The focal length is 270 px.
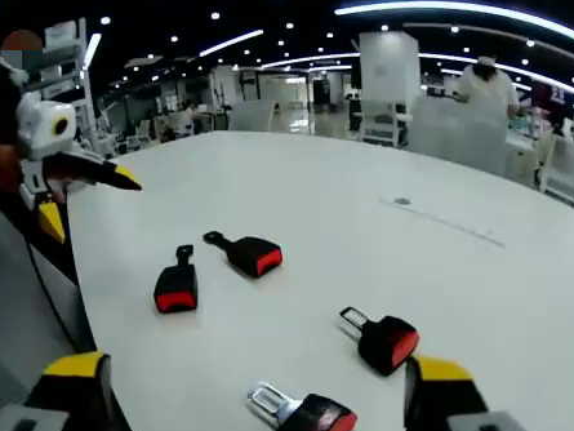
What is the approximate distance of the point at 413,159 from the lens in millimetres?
984

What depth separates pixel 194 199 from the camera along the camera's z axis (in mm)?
630

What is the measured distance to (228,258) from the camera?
378 mm

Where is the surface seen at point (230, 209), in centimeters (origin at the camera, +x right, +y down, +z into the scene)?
(-11.7, -1.3, 55.9)

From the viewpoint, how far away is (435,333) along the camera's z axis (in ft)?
0.82

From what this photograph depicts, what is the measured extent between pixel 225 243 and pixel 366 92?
5210mm

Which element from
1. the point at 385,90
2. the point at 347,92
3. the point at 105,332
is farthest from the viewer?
the point at 347,92

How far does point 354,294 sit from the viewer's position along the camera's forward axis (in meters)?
0.32

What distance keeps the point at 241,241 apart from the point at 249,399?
0.23 m

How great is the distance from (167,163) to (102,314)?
89.2 centimetres

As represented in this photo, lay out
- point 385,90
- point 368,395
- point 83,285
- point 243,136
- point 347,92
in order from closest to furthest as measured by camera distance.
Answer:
point 368,395, point 83,285, point 243,136, point 385,90, point 347,92

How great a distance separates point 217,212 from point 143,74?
259.12 inches

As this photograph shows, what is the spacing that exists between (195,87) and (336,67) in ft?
11.13

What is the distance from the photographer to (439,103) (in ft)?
3.28

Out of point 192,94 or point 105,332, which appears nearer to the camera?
point 105,332

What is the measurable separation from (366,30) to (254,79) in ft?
9.63

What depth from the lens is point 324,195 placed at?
623 millimetres

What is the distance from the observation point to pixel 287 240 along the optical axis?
437 millimetres

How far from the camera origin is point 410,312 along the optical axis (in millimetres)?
282

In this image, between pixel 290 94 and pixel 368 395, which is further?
pixel 290 94

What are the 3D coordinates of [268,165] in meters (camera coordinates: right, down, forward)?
(-0.056, -0.163, 0.881)

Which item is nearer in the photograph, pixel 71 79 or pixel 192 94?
pixel 71 79

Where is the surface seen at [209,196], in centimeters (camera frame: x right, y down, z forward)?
(-18.6, -4.7, 64.0)
